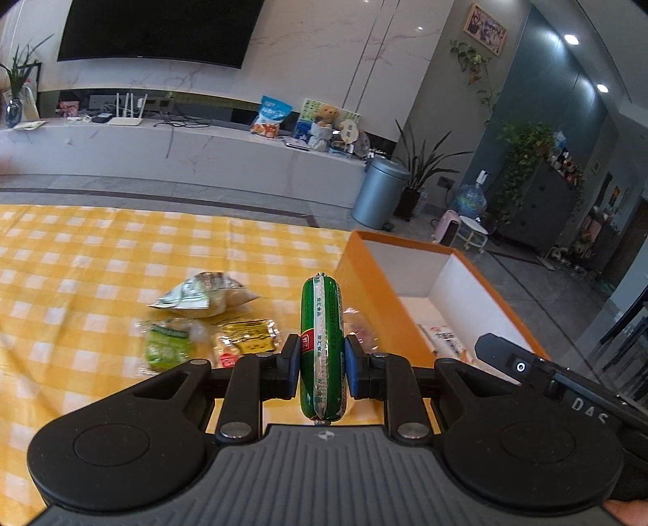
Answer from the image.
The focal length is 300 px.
Determine whether the orange box at pixel column 377, row 291 is located at a distance greater than 19cm from the camera. Reply YES or NO.
=> YES
From this vantage point, how far off is the grey bin at pixel column 379, row 194?
=> about 164.4cm
Calculate the distance from the green sausage stick at pixel column 322, row 320 to the yellow checked tablecloth at pixel column 81, row 259.
=> about 39.5cm
So how far away from us is the pale green bag at pixel column 205, row 295 in this picture?
=> about 27.7cm
Between the yellow checked tablecloth at pixel column 81, row 259 and point column 314, row 196, what's closest to the camera?
=> the yellow checked tablecloth at pixel column 81, row 259
The green packet at pixel column 166, row 344 — depth?
=> about 25.7cm
Estimate the distance between the camera and the white TV console at pixel column 182, row 150.
=> about 135.4cm
Identify the one closer to the camera: the green sausage stick at pixel column 322, row 320 or the yellow packet at pixel column 249, row 338.
=> the green sausage stick
